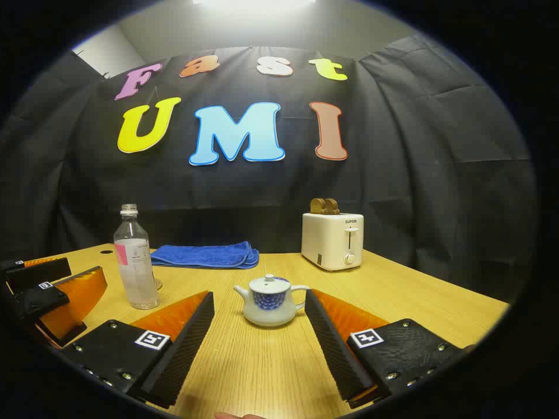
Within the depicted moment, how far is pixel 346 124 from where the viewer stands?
720 mm

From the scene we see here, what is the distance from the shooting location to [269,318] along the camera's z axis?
0.711 ft

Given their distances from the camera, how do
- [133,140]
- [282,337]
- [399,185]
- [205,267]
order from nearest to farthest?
[282,337], [205,267], [133,140], [399,185]

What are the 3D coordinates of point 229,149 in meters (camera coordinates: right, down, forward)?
(-0.179, -0.250, 0.633)

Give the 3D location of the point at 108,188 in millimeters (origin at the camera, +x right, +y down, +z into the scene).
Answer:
(-700, -107, 523)

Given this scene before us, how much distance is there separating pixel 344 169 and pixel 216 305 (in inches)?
27.06

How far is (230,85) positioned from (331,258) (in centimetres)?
88.4

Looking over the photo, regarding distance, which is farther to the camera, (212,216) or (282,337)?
(212,216)

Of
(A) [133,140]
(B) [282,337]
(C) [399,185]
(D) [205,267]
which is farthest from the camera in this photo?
(C) [399,185]

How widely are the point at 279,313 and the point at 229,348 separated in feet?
0.296

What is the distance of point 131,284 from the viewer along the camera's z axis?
202 mm

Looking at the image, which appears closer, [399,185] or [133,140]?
[133,140]

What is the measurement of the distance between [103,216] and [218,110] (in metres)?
0.703

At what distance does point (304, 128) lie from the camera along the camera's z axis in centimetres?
68.6

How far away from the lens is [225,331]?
0.663 ft

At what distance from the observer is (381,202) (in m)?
0.705

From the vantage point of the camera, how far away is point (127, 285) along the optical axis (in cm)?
20.1

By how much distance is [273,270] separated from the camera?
0.486 m

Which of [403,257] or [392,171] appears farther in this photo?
[392,171]

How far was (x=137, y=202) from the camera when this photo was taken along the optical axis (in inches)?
22.52

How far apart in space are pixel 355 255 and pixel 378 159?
1.709 feet

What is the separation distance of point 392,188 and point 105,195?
1226 mm

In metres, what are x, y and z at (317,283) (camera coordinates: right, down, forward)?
(0.091, 0.191, 0.390)
